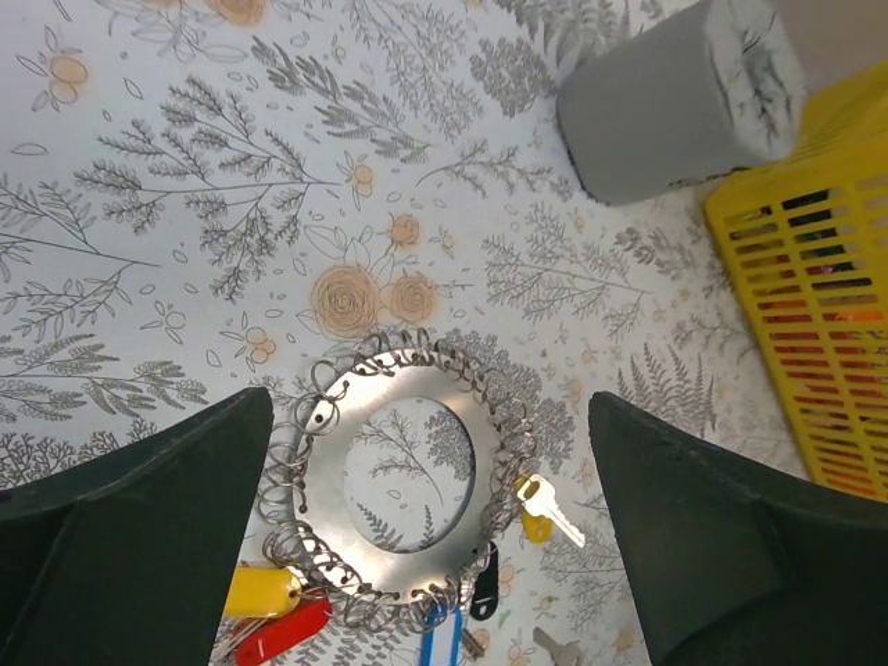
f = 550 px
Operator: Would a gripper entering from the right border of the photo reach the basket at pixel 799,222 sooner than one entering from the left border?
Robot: yes
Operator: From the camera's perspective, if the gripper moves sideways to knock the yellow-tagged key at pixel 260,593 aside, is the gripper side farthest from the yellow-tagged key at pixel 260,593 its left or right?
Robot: right
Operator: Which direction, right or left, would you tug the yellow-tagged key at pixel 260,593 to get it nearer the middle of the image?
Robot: right
